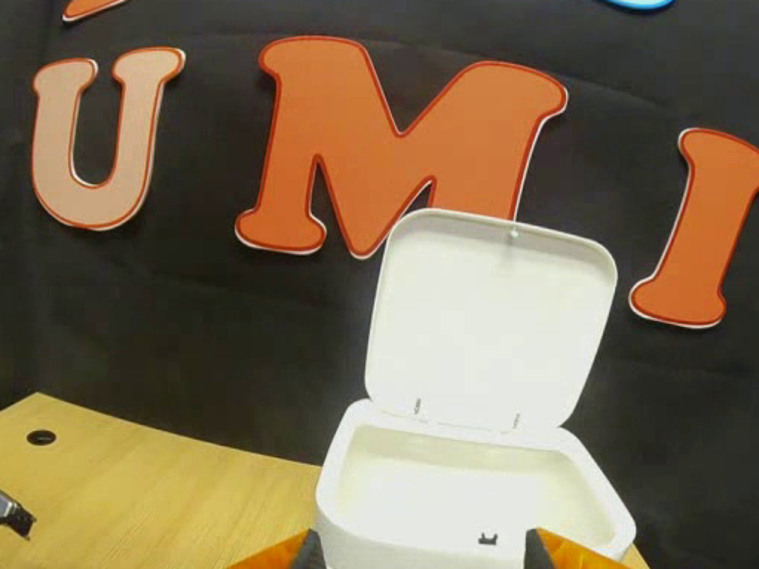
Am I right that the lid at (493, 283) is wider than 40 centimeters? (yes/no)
no
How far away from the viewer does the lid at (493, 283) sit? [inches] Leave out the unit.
14.3
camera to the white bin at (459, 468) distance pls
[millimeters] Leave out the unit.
417
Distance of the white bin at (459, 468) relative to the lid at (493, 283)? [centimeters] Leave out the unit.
19.1
